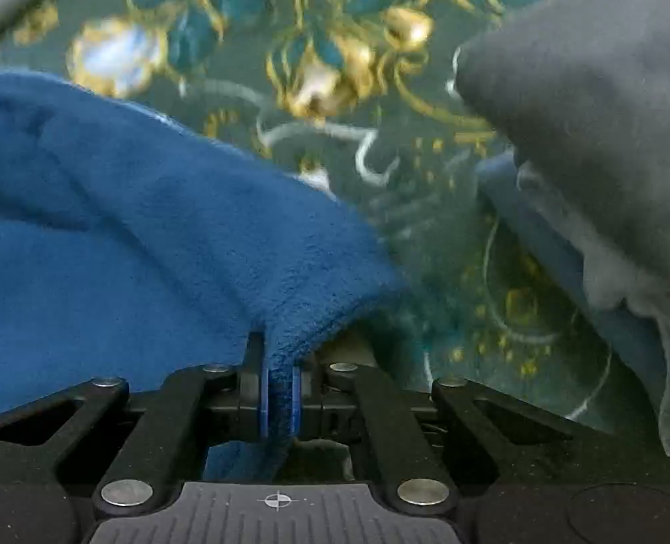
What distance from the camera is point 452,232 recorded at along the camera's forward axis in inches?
8.34

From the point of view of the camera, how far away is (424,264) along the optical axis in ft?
0.688

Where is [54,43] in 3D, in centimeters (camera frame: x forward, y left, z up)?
(28.7, 19.7, 16.1)

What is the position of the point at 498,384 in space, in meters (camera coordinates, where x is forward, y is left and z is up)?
(0.192, -0.067, -0.046)

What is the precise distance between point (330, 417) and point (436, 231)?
0.442ft

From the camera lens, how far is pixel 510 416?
0.272 feet

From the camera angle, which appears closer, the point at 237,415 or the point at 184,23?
the point at 237,415

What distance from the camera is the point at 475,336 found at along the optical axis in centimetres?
19.9

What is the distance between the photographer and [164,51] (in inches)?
10.44

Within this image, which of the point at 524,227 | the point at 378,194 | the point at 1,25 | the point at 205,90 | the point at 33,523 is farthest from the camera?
the point at 1,25

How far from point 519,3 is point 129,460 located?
0.285 meters

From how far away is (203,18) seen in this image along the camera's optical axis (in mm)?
268

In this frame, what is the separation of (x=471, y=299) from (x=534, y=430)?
0.127m

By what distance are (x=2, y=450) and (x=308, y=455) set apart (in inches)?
4.75

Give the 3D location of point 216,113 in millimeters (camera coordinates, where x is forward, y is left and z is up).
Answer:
(246, 61, 83)

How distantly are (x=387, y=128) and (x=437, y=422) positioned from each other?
171 millimetres

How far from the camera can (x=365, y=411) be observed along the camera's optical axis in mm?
84

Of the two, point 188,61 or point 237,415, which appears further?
point 188,61

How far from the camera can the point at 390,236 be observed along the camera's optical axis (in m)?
0.215

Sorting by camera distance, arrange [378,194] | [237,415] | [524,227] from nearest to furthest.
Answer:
1. [237,415]
2. [524,227]
3. [378,194]

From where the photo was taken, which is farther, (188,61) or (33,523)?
(188,61)

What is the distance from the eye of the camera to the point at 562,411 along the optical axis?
7.23 inches
